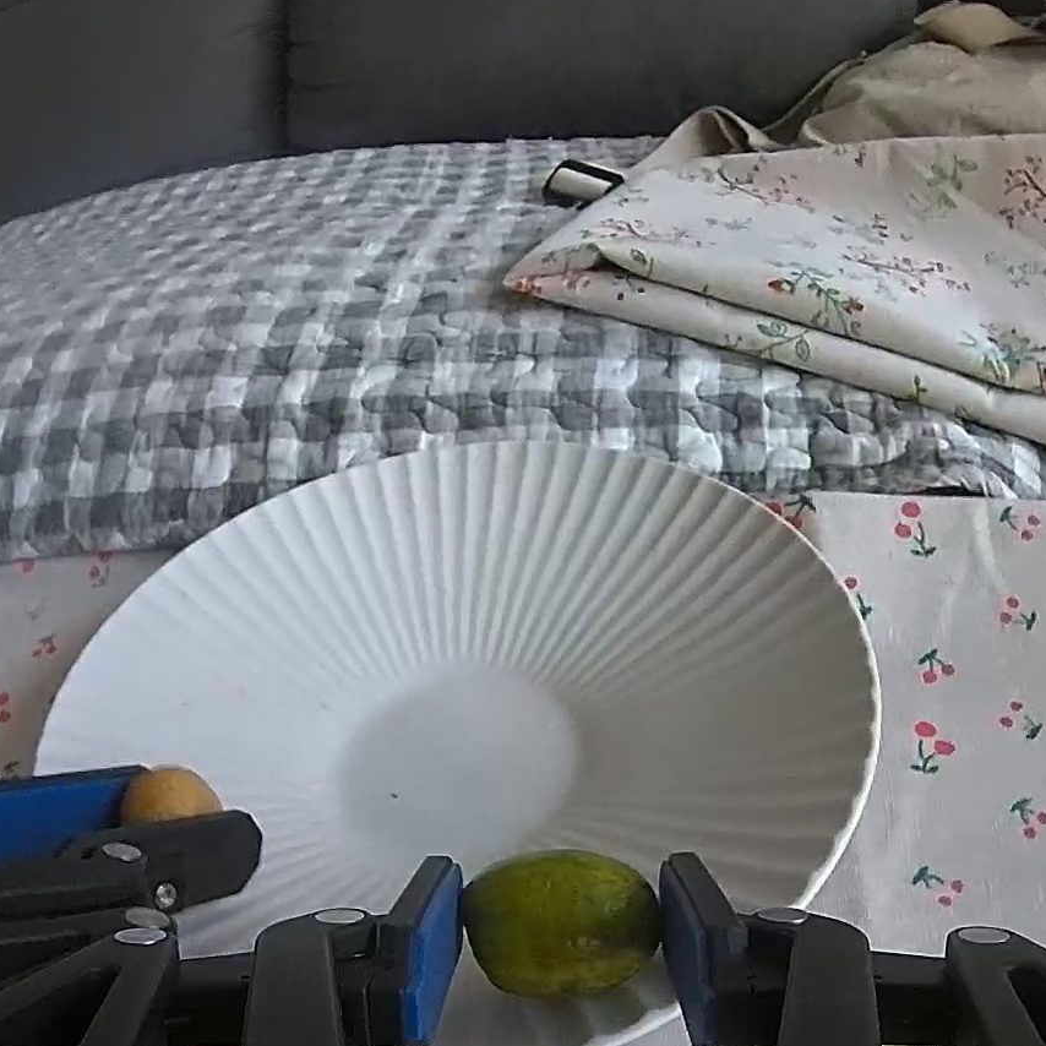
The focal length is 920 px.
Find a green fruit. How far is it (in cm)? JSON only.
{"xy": [557, 924], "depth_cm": 13.0}
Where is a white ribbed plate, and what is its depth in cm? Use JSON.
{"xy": [475, 653], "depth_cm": 27.5}
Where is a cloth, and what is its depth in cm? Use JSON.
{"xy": [1013, 282], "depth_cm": 35.7}
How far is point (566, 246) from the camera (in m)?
0.35
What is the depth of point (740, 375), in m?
0.33
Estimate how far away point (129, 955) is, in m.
0.08
